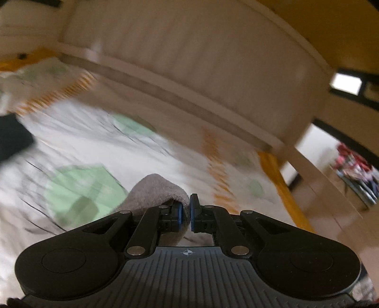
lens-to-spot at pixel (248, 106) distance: 1121 mm
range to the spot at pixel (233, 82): 1045 mm
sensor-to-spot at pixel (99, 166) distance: 501 mm
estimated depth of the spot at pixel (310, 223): 742 mm
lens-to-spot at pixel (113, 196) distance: 434 mm
